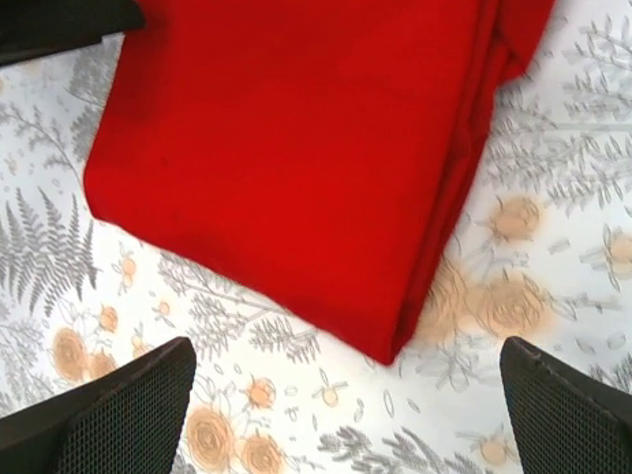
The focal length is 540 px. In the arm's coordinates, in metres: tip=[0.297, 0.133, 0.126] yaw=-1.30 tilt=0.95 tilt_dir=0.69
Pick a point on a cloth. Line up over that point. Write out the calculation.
Cloth: pixel (328, 124)
Going straight down, the gripper lands at: (469, 315)
Gap right in the picture ≈ -0.063 m
Gap up in the picture ≈ 0.090 m
Picture right, in the arm's axes = (cos(yaw), sin(yaw)) = (cos(-1.30), sin(-1.30)) = (0.267, -0.964)
Picture up, in the arm's axes = (-sin(yaw), cos(yaw)) = (0.964, 0.267)
Move = gap right · picture right + gap up · picture up = -0.063 · (0.267, -0.964) + 0.090 · (0.964, 0.267) = (0.070, 0.085) m
New position = tip + move = (0.297, 0.133) + (0.070, 0.085) = (0.367, 0.218) m
Distance to move = √(0.070² + 0.085²) = 0.110 m
Already lined up (within 0.02 m)? 0.110 ≥ 0.02, so no
